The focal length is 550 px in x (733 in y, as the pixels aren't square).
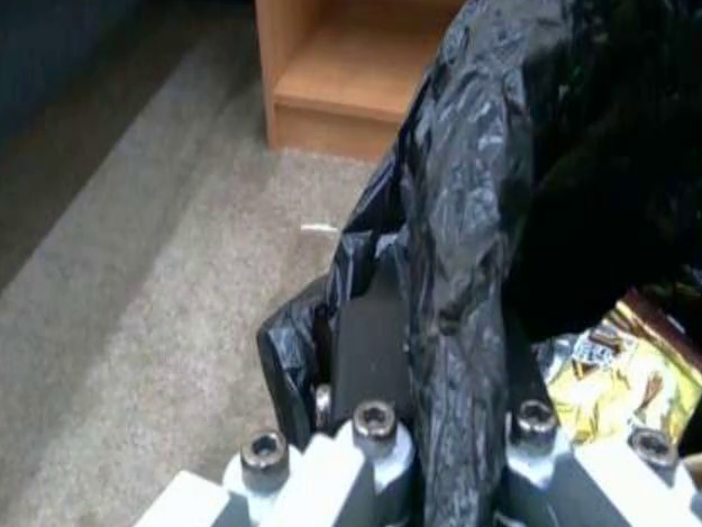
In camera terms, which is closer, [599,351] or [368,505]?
[368,505]

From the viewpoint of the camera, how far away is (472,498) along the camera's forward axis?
0.285 ft

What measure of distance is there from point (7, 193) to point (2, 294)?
16.3 centimetres

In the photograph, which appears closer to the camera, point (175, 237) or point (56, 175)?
point (175, 237)

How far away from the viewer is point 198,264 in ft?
2.145

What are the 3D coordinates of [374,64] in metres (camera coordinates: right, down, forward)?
(0.035, -0.217, 0.808)

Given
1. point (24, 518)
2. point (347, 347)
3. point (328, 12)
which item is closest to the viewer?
point (347, 347)

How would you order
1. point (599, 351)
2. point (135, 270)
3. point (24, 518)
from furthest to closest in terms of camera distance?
point (135, 270)
point (24, 518)
point (599, 351)

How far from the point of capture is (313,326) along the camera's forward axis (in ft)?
0.552

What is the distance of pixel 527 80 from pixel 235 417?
45.8 centimetres

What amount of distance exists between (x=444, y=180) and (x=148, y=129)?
80.7cm

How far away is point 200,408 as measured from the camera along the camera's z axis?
532 millimetres

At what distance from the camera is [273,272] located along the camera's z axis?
2.114 ft

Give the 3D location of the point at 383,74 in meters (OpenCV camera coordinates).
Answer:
(0.047, -0.202, 0.789)

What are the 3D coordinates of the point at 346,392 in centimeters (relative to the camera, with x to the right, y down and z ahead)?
(-0.1, 1.9, 10.7)

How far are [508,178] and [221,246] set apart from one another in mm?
598

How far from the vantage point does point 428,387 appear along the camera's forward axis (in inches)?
3.74

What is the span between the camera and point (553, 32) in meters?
0.118

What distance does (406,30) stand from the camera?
87.6 centimetres

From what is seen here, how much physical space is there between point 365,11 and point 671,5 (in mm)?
817

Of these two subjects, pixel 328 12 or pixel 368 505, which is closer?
pixel 368 505

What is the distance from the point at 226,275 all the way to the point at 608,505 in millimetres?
596

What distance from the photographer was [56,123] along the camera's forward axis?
0.845m
